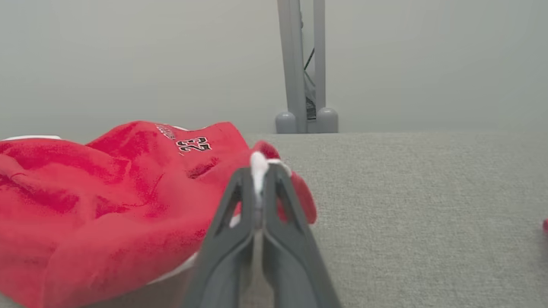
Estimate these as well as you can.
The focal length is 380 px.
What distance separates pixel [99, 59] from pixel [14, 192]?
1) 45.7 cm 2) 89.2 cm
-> 1
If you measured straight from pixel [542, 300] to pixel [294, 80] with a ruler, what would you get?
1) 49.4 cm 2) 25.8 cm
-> 1
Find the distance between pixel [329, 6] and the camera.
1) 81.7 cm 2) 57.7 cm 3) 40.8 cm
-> 2
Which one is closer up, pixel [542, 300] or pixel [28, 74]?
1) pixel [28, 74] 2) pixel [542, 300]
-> 2
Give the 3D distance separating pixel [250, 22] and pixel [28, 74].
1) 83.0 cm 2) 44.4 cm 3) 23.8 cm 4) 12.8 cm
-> 2
